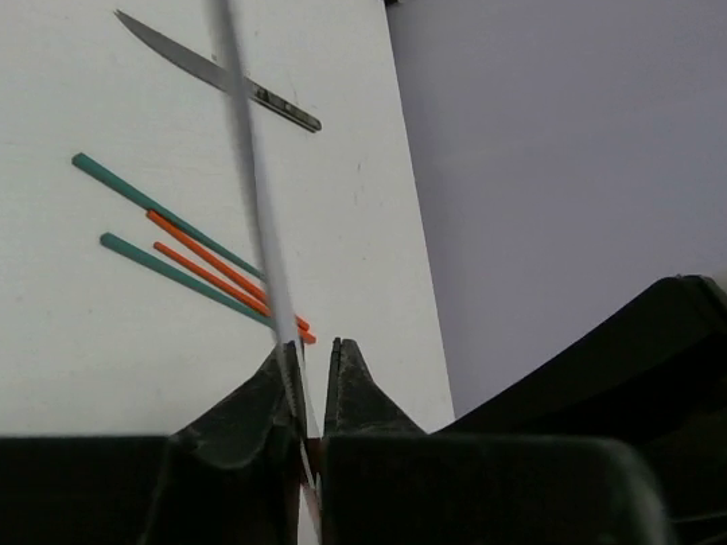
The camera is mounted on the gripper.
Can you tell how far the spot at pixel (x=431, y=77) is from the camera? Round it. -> Roughly 0.81 metres.
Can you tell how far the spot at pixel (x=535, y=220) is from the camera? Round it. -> Roughly 0.76 metres.
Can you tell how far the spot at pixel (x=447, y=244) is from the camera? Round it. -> Roughly 0.82 metres.
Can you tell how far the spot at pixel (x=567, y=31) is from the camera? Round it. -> Roughly 0.72 metres.
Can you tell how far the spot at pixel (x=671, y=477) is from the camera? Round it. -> Roughly 0.13 metres.
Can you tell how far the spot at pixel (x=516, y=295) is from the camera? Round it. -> Roughly 0.78 metres.
